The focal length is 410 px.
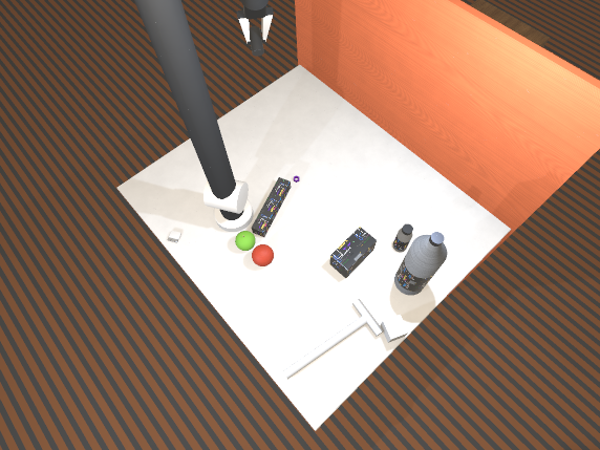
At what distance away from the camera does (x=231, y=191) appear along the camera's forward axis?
1136 millimetres

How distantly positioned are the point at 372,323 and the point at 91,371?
1.423 metres

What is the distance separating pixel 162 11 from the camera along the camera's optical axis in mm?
646

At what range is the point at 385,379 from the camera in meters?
1.800

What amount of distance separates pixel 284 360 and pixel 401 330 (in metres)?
0.326

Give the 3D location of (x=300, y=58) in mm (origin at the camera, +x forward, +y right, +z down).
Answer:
(1575, 3, -649)

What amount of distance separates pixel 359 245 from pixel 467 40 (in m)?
0.590

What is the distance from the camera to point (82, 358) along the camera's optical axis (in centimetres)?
188.7

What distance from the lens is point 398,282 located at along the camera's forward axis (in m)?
1.164

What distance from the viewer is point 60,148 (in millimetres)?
2432

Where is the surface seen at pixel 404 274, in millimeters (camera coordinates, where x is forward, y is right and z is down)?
(1088, 281, 133)

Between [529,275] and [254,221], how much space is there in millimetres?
1484

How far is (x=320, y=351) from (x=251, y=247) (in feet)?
1.206

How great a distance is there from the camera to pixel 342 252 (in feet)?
3.824

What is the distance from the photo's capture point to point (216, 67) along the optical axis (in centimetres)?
268.6

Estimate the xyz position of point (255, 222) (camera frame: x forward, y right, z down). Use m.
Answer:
(1.259, -0.138, -0.006)

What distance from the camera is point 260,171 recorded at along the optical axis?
1.390 m

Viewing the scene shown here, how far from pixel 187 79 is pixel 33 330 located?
177.1 centimetres
